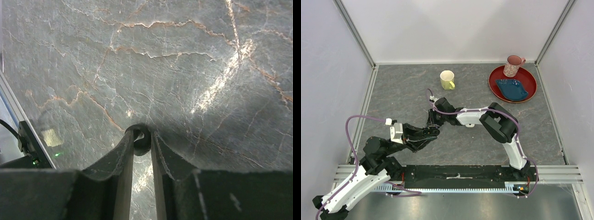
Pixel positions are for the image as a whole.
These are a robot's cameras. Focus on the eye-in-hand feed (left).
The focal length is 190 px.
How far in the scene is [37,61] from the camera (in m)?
0.279

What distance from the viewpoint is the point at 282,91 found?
0.304 feet

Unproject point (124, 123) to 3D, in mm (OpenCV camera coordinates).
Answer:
(-20, 13, 175)

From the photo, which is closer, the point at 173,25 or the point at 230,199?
the point at 230,199

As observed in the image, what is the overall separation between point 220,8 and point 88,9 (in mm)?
129

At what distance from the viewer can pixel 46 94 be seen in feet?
0.913

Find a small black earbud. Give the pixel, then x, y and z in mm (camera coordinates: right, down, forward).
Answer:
(144, 142), at (-2, 27, 154)

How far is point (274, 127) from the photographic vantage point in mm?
98

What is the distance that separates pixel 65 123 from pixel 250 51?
23.5 centimetres

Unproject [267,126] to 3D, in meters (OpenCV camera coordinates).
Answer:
(0.065, 0.009, 0.100)

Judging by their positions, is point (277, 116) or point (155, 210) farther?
point (155, 210)

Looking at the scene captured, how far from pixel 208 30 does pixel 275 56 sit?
0.039 meters

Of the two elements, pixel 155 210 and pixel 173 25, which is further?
pixel 155 210

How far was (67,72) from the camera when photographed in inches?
8.92

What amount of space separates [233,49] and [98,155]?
0.577 feet

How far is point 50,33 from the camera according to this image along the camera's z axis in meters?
0.235

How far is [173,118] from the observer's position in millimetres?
138

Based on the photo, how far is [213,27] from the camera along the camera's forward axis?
10.8 cm
